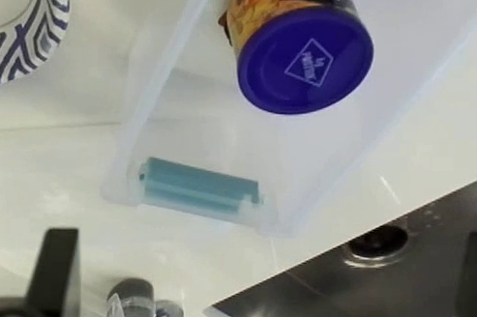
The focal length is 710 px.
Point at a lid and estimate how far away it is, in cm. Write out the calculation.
Location: (303, 66)
Edge pixels: (240, 86), (369, 35)
Apparent span = √((369 - 240)² + (86 - 35)²) = 139 px
Real span ≈ 8.4 cm
Distance = focal length · real span / apparent span = 710 · 8.4 / 139 = 42.9 cm
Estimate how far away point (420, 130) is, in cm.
63.1
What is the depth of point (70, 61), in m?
0.57
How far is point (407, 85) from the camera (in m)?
0.43
